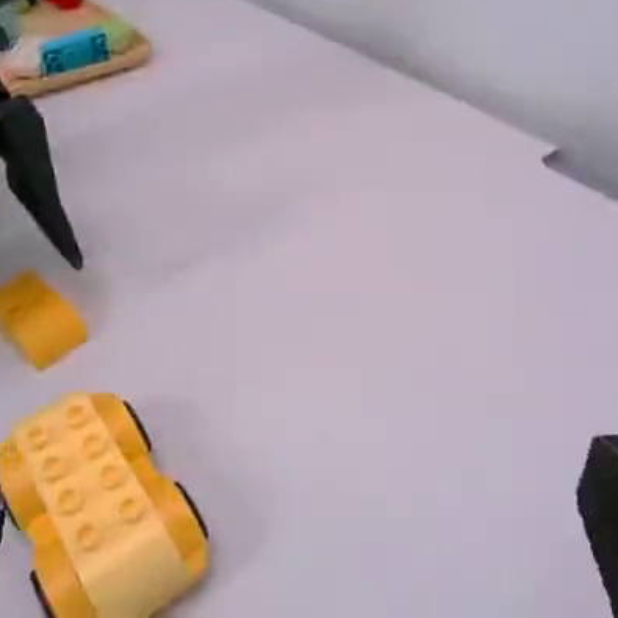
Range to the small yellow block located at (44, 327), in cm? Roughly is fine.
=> 31 centimetres
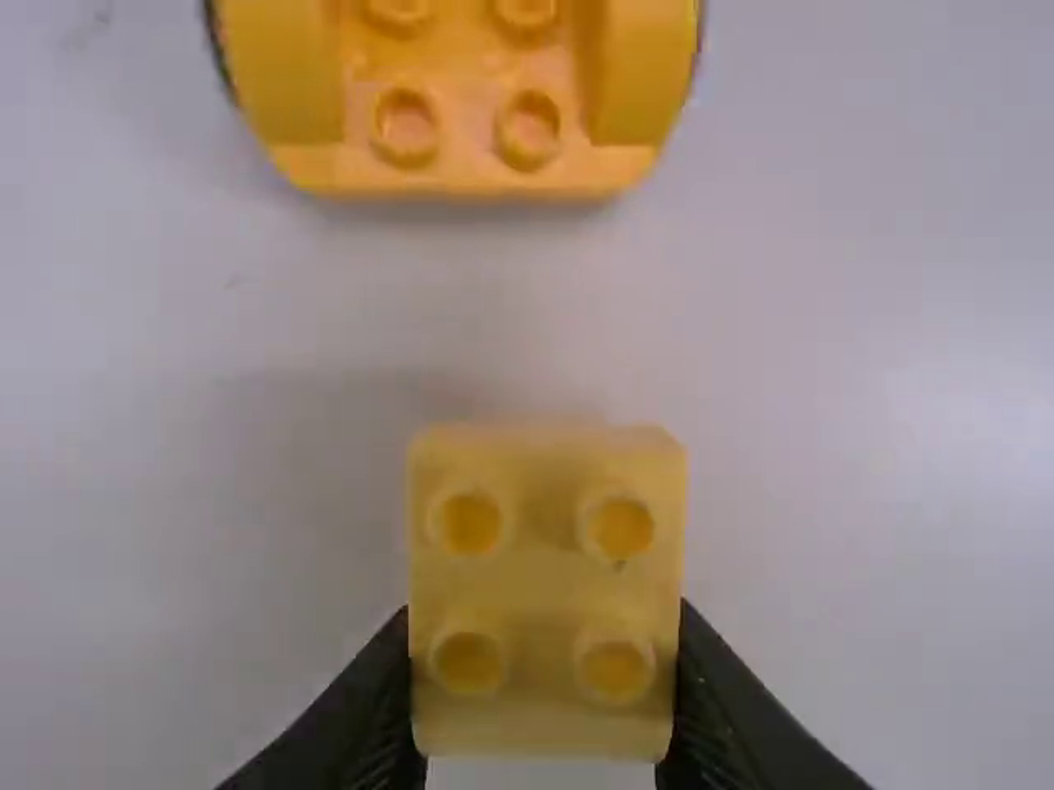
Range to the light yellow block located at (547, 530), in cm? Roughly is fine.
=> 7 centimetres
